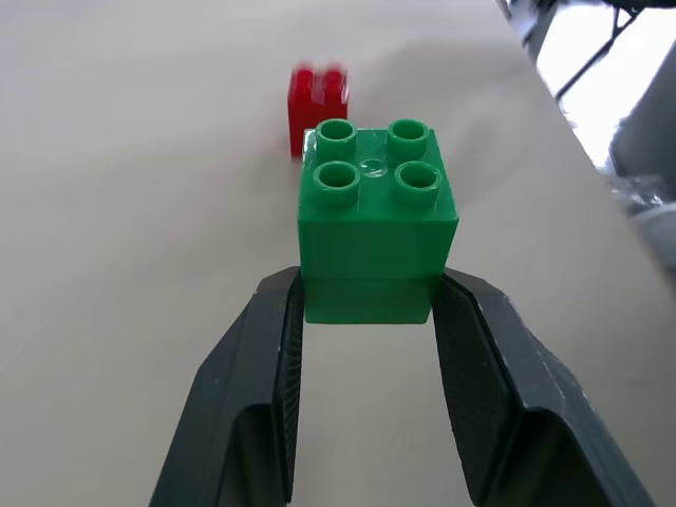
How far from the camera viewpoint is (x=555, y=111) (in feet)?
0.99

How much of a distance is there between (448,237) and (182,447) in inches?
2.43

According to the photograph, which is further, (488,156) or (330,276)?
(488,156)

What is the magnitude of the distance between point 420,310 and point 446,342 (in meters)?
0.01

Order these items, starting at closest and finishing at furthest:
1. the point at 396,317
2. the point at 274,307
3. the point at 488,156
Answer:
the point at 274,307 → the point at 396,317 → the point at 488,156

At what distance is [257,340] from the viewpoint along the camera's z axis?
70mm

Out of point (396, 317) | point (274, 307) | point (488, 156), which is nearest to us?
point (274, 307)

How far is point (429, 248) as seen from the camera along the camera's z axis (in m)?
0.09

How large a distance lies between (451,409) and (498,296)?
0.081 ft

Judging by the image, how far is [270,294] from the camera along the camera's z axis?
0.09 metres

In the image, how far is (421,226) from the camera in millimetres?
85

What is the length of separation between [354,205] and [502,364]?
1.67 inches

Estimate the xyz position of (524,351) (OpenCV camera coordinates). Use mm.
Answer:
(30, 15, 66)

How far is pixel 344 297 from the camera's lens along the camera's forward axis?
102 mm

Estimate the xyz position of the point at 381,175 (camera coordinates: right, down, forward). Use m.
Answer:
(0.010, -0.018, 0.094)

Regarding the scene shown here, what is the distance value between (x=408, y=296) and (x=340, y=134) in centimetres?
4.3

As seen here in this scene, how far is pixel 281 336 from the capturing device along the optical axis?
7.0 cm

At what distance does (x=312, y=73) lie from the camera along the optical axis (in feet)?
0.78

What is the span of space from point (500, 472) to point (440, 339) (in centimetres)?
3.4

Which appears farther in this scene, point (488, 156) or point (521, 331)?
point (488, 156)

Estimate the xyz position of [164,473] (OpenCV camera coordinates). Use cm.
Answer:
(-2.4, 3.0, 5.6)

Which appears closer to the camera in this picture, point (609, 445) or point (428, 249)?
point (609, 445)

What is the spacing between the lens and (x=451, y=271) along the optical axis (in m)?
0.10
